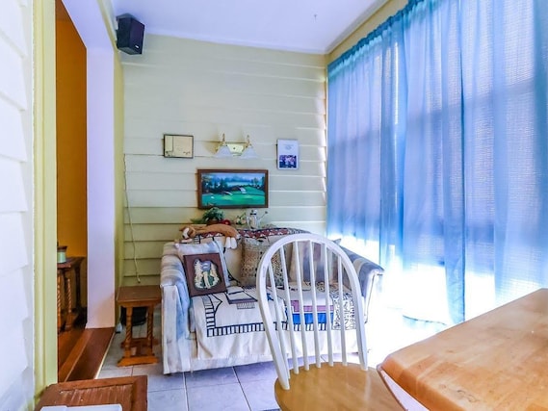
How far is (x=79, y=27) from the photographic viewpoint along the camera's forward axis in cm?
264

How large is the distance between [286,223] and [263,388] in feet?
6.58

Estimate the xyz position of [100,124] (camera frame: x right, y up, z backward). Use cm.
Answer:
(-136, 64, -298)

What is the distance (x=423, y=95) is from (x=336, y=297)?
4.92 ft

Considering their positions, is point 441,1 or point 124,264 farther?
point 124,264

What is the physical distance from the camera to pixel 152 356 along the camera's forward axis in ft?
8.60

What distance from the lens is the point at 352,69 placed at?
3513 mm

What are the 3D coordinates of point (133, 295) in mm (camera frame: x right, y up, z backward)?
(-1009, -651, -2710)

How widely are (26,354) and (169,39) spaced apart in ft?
10.8

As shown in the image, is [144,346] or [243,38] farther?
[243,38]

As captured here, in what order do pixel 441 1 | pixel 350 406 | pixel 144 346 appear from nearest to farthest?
pixel 350 406 < pixel 441 1 < pixel 144 346

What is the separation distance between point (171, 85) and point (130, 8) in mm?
724

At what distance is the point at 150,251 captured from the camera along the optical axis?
12.0 feet

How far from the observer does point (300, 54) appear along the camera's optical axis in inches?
159

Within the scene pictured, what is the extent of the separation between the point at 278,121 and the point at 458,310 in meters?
2.60

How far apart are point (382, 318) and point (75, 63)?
3.36 metres

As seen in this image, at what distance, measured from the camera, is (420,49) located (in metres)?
2.51

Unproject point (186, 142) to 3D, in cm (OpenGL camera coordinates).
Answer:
(-86, 62, -369)

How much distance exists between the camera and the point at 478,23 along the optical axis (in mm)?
2039

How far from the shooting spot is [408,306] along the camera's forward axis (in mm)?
2562

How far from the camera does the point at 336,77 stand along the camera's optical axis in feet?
12.6

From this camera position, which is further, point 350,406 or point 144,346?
point 144,346

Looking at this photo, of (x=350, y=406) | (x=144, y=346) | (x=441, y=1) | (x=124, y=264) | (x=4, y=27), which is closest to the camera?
(x=4, y=27)
